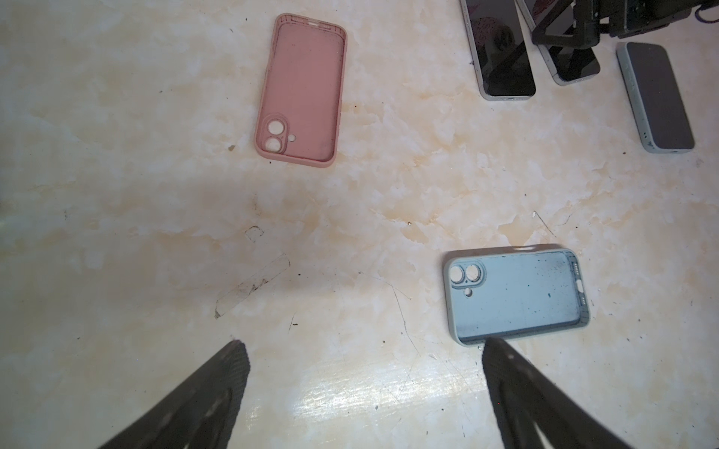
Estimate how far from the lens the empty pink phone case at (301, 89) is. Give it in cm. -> ~25.1 centimetres
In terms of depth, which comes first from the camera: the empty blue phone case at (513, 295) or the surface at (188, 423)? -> The surface at (188, 423)
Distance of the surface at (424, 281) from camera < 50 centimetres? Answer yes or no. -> Yes
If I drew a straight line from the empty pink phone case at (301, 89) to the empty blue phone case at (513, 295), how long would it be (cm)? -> ~28.6 centimetres
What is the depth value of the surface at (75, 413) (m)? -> ~0.175 metres
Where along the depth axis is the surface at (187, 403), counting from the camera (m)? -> ~0.065 metres
